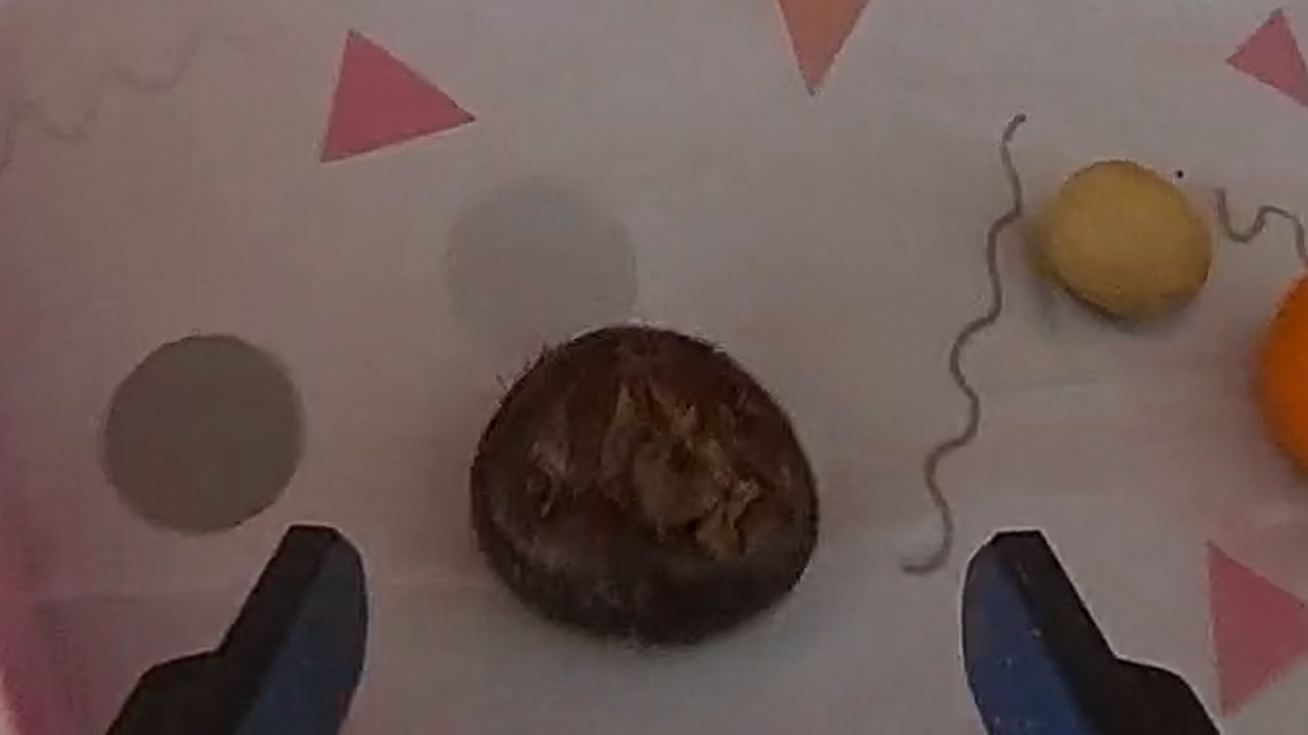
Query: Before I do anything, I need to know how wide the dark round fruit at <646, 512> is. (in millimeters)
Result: 46 mm
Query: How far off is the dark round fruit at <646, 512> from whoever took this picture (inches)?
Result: 5.8 in
